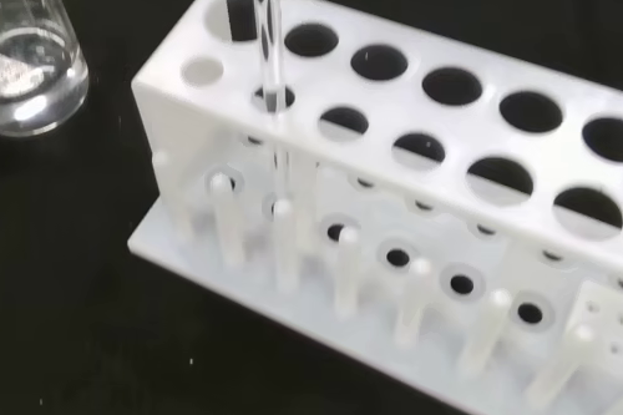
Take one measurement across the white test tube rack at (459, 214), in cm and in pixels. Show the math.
True span ≈ 13.1 cm
Edge pixels: (358, 359), (456, 43)
Span in pixels = √((456 - 358)² + (359 - 43)²) = 331 px
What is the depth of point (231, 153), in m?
0.371
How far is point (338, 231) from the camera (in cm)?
34.4
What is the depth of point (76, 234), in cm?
35.7
